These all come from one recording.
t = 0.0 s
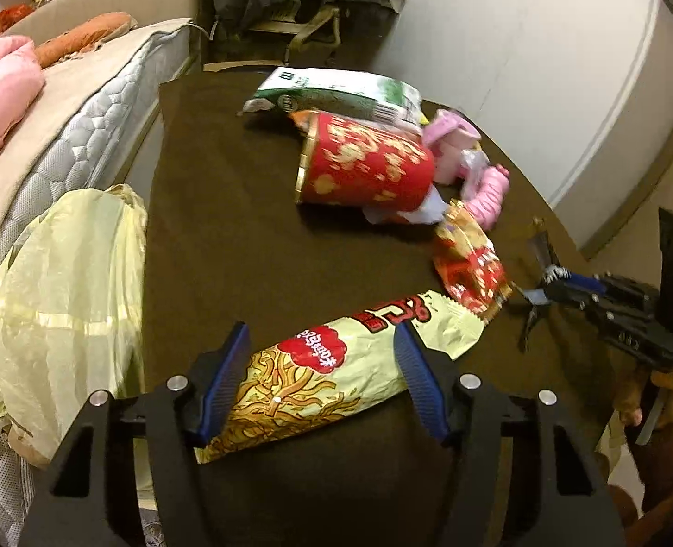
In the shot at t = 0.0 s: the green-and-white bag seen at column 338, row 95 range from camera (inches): 8.2
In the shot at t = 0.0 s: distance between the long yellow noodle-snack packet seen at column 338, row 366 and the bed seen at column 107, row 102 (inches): 20.2
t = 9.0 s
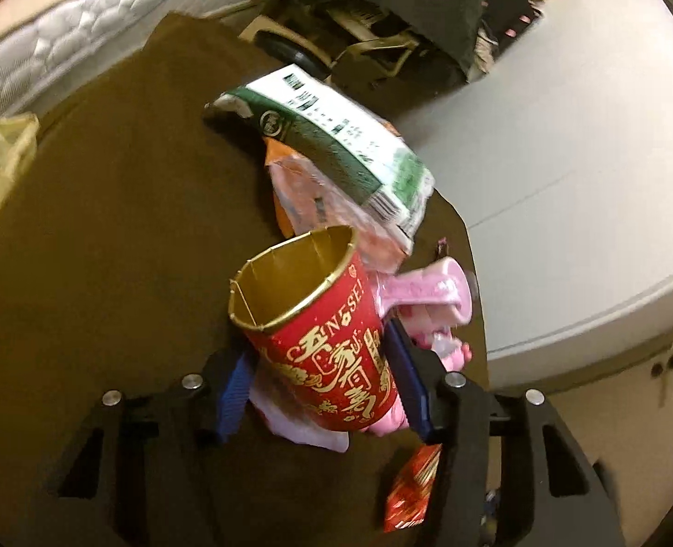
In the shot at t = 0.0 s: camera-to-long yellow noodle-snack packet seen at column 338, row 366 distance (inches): 4.4
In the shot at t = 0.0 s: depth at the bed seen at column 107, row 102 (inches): 11.0
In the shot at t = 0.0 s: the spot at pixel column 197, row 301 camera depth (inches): 5.5
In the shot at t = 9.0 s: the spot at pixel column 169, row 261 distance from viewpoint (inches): 4.8
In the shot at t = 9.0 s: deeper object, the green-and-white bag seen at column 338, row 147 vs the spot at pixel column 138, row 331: green-and-white bag seen at column 338, row 147
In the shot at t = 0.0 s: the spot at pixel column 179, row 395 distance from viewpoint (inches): 2.6
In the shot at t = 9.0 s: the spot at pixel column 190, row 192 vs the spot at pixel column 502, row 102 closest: spot at pixel column 190, row 192
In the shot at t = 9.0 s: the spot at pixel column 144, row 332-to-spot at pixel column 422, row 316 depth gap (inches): 3.5
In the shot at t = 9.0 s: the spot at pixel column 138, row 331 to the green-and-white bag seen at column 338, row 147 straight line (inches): 5.7
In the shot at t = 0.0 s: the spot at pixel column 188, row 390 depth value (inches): 2.7
